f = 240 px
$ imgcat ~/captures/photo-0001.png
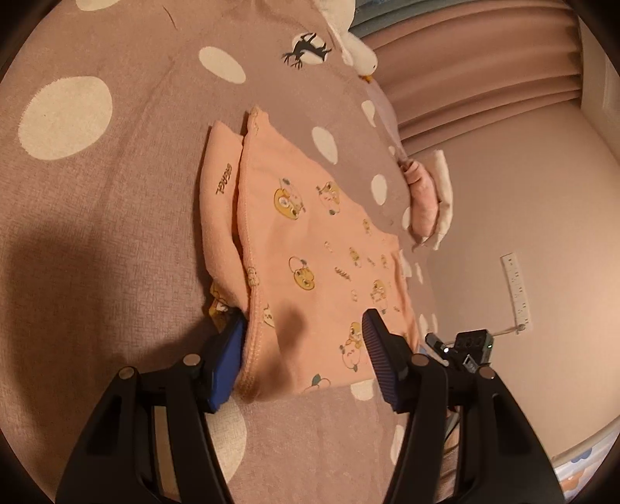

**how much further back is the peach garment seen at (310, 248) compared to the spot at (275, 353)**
81 millimetres

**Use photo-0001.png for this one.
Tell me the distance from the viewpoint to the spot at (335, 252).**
240 millimetres

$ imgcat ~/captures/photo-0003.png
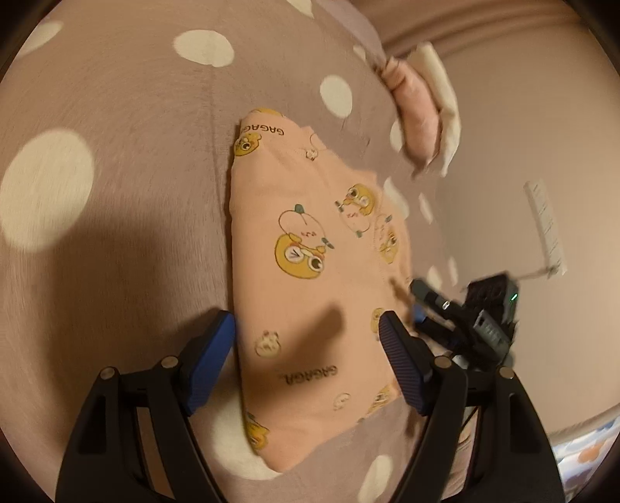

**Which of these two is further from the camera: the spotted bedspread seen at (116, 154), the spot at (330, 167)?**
The spot at (330, 167)

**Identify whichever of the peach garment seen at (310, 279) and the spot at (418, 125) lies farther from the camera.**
The spot at (418, 125)

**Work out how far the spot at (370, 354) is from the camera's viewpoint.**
155 millimetres

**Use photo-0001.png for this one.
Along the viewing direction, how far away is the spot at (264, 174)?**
178 millimetres

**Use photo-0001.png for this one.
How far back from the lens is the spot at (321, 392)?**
170 millimetres

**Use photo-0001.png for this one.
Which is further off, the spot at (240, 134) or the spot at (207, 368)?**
The spot at (240, 134)

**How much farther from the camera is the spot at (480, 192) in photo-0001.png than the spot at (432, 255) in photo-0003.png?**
654 millimetres

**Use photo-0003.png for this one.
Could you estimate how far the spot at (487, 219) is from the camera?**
800 millimetres

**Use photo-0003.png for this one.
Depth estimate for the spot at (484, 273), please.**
812 millimetres

